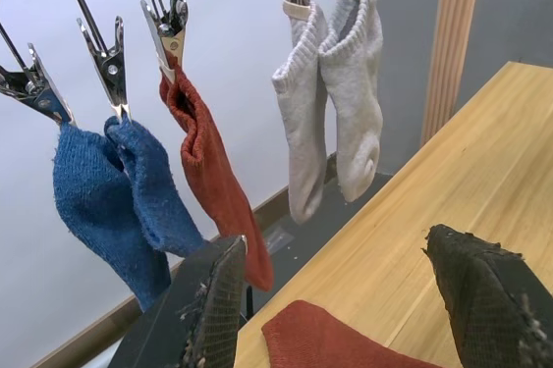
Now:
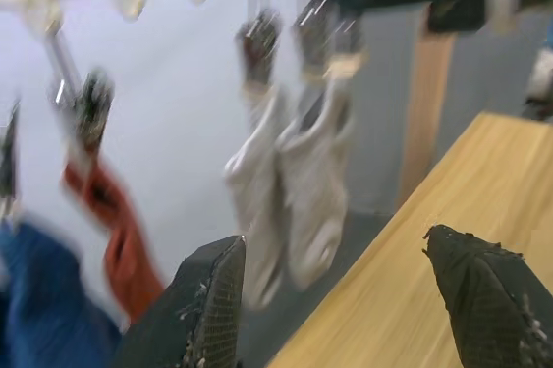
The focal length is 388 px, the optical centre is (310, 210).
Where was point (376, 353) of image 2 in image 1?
[387, 272]
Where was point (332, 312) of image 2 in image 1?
[348, 238]
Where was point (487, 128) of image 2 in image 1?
[514, 75]
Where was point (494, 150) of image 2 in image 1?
[517, 98]
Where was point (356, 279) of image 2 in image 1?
[371, 211]
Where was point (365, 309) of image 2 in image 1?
[379, 236]
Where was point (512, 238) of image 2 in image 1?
[526, 178]
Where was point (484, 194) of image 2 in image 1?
[503, 138]
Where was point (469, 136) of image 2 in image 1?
[492, 85]
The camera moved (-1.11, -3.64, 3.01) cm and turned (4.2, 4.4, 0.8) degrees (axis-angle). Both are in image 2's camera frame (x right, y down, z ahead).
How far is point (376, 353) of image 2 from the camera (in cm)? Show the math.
In image 1: (387, 272)
Lens distortion: small
With the camera's turn undone = (387, 272) rotated by (-4.2, -4.4, -0.8) degrees = (358, 300)
Shift in y = 300 - 353 = -53 px
Pixels from centre = 300 - 210 = 90 px
Depth = (focal length · move down - pixels from centre · move ahead) / shift = (388 · (-3.64) - 90 · 3.01) / (-53) = (-1412.32 - 270.9) / (-53) = -1683.22 / (-53) = 31.8 cm
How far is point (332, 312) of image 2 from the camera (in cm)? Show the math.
In image 1: (348, 238)
Lens distortion: small
With the camera's turn undone = (348, 238) rotated by (-4.2, -4.4, -0.8) degrees = (319, 266)
Shift in y = 266 - 312 = -46 px
Pixels from centre = 266 - 210 = 56 px
Depth = (focal length · move down - pixels from centre · move ahead) / shift = (388 · (-3.64) - 56 · 3.01) / (-46) = (-1412.32 - 168.56) / (-46) = -1580.88 / (-46) = 34.4 cm
